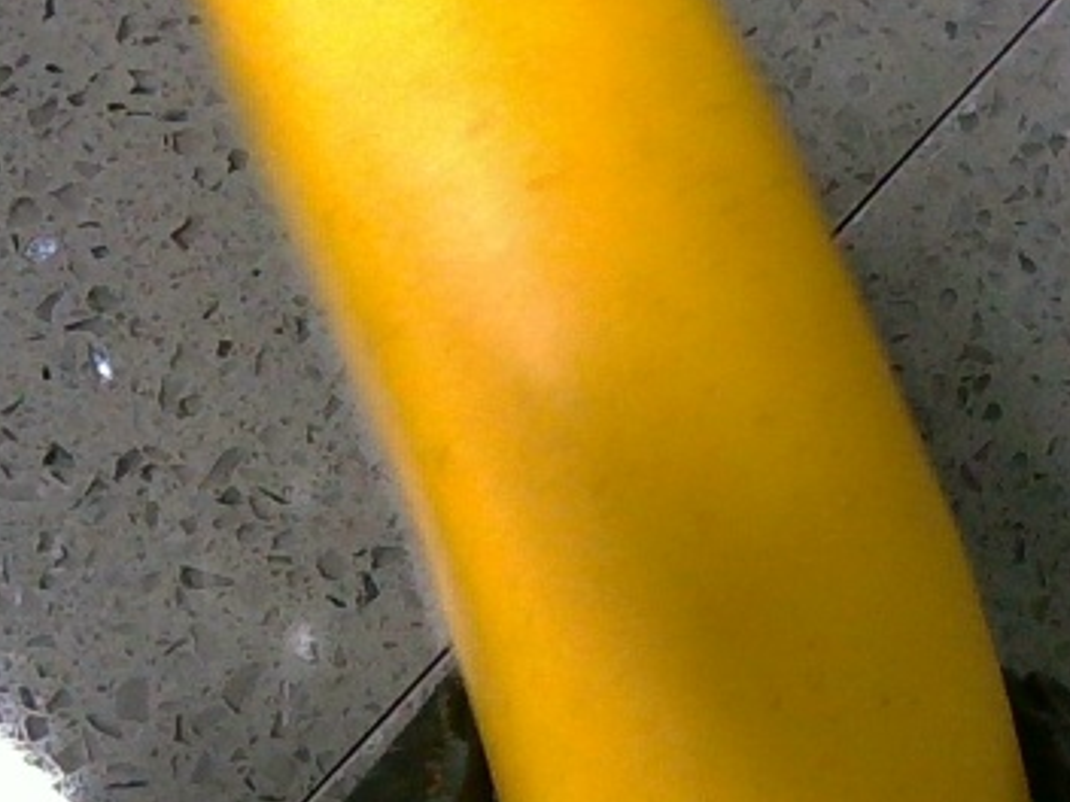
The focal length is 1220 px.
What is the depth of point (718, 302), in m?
0.078
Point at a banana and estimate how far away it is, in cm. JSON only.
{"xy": [630, 542], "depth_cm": 7.5}
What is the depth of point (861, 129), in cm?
13.5
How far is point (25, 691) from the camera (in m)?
0.112
